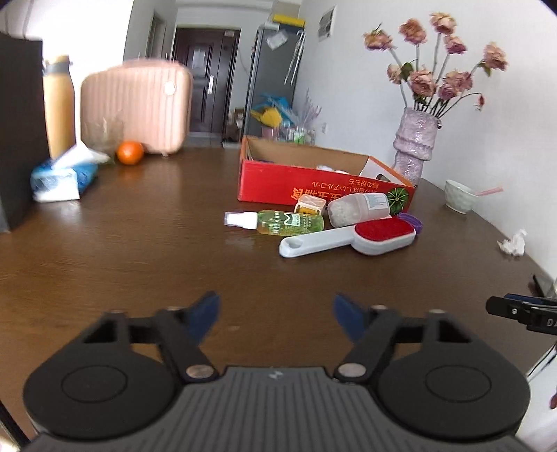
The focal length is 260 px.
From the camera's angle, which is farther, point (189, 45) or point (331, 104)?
point (189, 45)

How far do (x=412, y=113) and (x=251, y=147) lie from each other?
1.651 feet

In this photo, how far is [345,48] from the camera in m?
1.549

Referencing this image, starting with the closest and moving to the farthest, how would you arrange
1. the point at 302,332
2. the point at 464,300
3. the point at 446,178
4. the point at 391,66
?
the point at 302,332, the point at 464,300, the point at 391,66, the point at 446,178

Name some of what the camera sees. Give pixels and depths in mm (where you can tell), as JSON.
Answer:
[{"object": "red cardboard box", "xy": [323, 185], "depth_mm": 420}, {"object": "small yellow-lidded box", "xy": [309, 204], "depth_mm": 376}, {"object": "tissue pack", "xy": [59, 177], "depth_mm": 316}, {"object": "clear jar", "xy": [358, 207]}, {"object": "pink suitcase", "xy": [139, 107], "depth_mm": 512}, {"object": "brown table", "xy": [156, 250], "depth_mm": 278}]

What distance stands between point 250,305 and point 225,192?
263 millimetres

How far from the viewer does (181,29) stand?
3.344 meters

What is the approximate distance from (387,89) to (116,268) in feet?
4.704

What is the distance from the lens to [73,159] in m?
0.329

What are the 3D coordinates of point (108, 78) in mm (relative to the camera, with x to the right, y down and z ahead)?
(-409, -373, 446)

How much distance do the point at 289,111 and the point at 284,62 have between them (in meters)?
0.827

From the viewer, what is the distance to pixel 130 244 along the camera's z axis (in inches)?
10.89

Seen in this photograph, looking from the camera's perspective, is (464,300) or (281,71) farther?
(281,71)

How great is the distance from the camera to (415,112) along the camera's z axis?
644 millimetres

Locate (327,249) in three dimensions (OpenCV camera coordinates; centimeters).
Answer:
(6.6, 2.3, 33.6)

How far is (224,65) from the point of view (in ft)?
12.789

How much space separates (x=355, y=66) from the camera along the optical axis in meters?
1.458

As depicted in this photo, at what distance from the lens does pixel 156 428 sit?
0.119 feet
